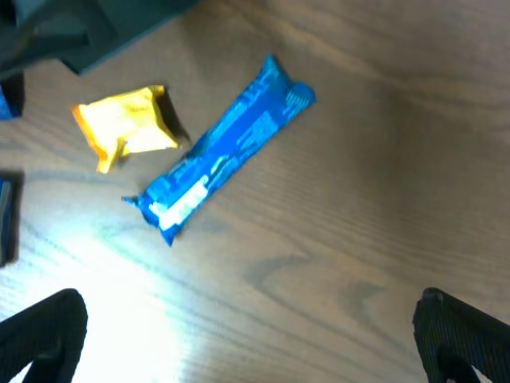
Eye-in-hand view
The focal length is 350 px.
If crop_x is updated from the small yellow packet at (124, 129)'s center x to the blue packet at (275, 99)'s center x, does the crop move toward the left or right?
Right
To drop the small yellow packet at (124, 129) out of the shot soonest, which way should the camera pan, right or left?
Right
